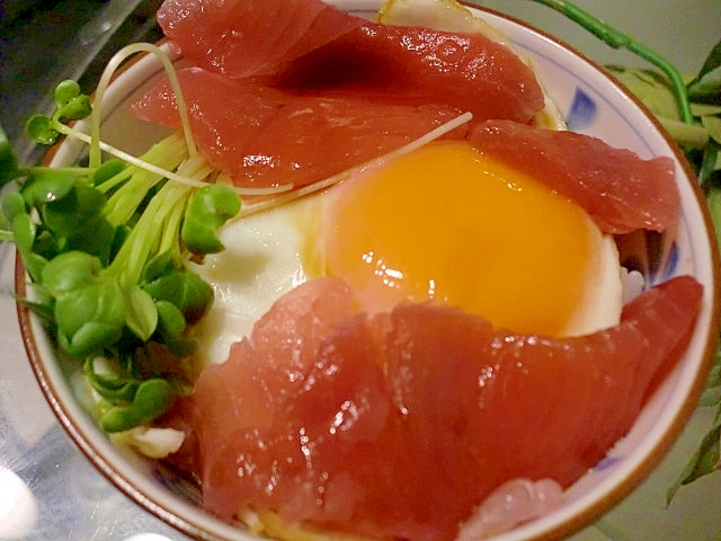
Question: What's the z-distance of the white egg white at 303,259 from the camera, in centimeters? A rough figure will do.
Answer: 19 cm.

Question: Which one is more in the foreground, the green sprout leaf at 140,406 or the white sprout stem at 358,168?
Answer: That would be the green sprout leaf.

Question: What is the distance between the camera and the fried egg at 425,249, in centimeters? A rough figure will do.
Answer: The fried egg at 425,249 sits about 18 cm away.

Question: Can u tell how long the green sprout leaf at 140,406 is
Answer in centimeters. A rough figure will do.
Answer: Roughly 1 cm.

